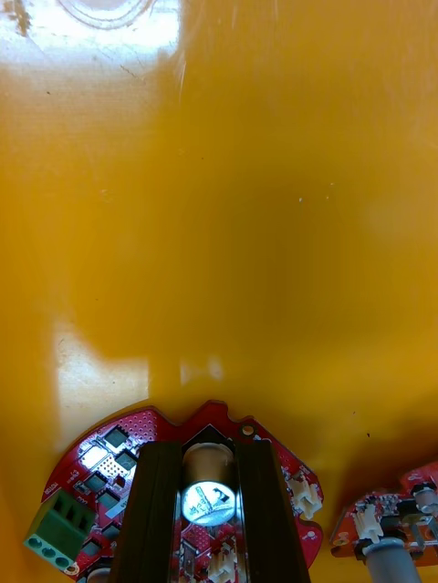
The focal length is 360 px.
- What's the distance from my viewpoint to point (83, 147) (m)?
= 0.076
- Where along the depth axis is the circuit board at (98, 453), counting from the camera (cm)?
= 10.7
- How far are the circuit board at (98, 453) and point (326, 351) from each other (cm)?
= 7.4
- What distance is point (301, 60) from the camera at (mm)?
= 73
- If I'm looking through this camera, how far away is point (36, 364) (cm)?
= 9.6
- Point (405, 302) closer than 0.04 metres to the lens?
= No
